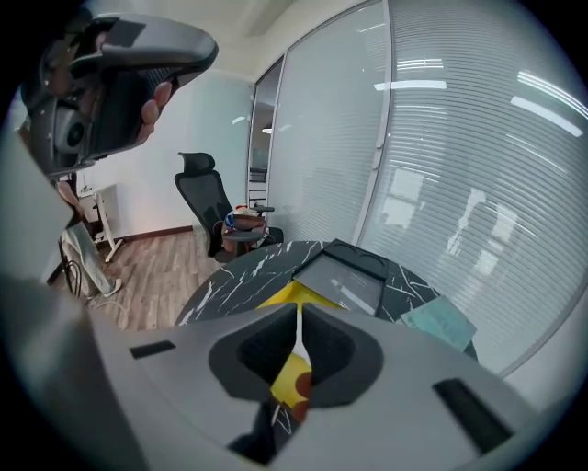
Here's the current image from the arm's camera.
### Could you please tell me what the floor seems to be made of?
Wood or wood-look planks

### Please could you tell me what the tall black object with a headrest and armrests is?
It is an office chair.

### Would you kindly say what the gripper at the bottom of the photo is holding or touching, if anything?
I can't tell for certain, as something yellow and reddish-brown shows between its jaws but may just be behind them.

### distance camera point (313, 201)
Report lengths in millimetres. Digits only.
903

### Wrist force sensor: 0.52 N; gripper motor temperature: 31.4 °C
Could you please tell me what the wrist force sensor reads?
0.52 N

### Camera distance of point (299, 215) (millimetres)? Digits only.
1041

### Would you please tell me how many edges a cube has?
Twelve edges

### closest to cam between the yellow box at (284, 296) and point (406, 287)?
yellow box at (284, 296)

